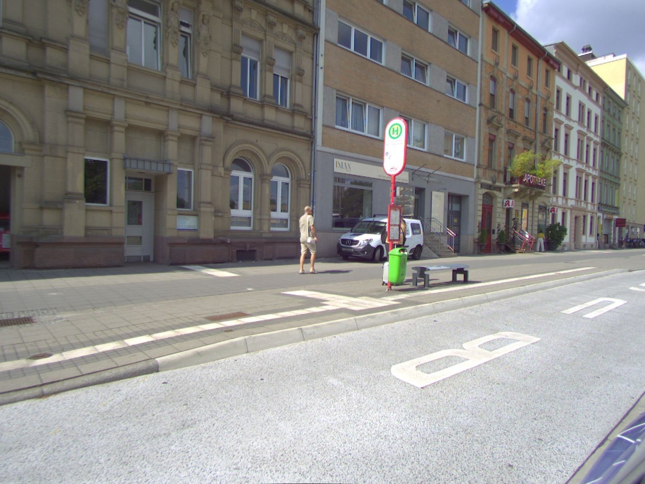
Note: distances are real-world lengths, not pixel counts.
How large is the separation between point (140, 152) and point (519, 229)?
25.4 meters

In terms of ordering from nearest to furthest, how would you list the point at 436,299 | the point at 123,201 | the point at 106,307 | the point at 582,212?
the point at 106,307, the point at 436,299, the point at 123,201, the point at 582,212

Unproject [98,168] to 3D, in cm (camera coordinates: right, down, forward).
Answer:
(-758, -238, 1325)

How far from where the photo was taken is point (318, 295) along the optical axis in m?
7.62

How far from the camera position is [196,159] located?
12.8 metres

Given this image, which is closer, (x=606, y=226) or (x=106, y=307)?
(x=106, y=307)

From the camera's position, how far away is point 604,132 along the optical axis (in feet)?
143

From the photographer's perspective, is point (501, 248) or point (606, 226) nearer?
point (501, 248)

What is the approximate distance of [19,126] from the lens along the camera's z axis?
390 inches

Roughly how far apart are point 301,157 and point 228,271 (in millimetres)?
6490

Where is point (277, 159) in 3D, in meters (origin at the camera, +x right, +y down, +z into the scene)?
(-1.74, -3.10, 15.49)

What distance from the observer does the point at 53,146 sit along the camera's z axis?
10.0 m

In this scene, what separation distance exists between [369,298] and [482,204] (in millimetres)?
20920

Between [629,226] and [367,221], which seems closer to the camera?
[367,221]

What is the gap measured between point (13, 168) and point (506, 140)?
2760 centimetres

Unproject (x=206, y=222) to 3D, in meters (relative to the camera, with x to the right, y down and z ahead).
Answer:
(-3.75, -0.62, 12.74)

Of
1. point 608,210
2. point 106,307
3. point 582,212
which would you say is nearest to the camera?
point 106,307

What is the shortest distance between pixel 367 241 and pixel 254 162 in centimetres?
515

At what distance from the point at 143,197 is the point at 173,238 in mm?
1826

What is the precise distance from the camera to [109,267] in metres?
11.0

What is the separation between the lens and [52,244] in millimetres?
10026

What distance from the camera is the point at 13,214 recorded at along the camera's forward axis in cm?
1016

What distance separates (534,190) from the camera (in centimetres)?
2961
